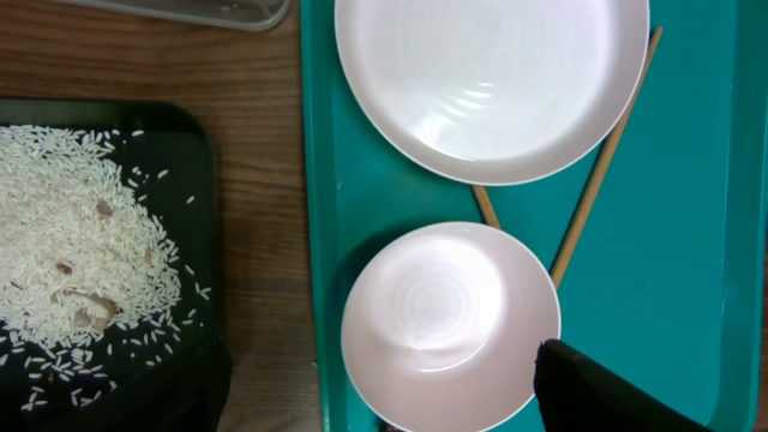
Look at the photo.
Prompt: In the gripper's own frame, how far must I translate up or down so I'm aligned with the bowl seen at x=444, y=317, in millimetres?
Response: 95 mm down

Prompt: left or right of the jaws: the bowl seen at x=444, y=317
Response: right

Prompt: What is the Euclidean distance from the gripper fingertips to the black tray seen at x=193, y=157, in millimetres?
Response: 187 mm

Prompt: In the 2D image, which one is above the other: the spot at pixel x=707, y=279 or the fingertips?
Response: the spot at pixel x=707, y=279

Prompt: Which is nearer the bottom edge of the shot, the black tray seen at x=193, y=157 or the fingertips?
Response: the fingertips

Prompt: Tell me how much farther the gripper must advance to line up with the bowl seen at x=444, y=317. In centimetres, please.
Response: 12.5 cm

